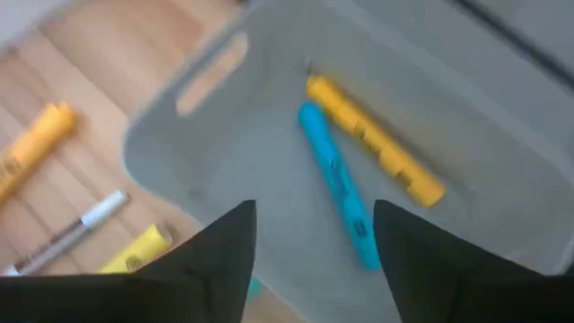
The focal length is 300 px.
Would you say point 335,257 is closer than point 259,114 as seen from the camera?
Yes

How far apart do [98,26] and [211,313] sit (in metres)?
0.272

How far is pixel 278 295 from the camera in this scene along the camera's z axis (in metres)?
0.202

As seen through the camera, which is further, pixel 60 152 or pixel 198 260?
pixel 60 152

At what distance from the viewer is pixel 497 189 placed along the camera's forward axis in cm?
17.1

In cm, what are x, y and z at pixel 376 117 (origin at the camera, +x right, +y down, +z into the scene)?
(6.2, -3.1, 21.0)

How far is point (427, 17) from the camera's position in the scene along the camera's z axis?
0.257 meters

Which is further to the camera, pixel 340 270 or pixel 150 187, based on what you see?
pixel 340 270

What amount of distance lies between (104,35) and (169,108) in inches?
5.75

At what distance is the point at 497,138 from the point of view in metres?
0.151

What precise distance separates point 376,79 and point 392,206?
101 mm

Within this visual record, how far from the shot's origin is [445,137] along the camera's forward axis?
172mm

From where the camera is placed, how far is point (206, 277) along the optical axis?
0.190ft

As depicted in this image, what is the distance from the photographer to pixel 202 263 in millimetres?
62

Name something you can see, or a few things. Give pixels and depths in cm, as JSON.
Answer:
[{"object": "yellow marker", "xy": [374, 152], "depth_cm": 21.6}, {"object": "blue marker", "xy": [340, 184], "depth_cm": 20.9}]

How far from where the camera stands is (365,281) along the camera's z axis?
0.205m

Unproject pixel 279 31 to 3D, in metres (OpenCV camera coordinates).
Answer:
(-0.004, -0.079, 0.183)

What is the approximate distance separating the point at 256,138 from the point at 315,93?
0.055 metres
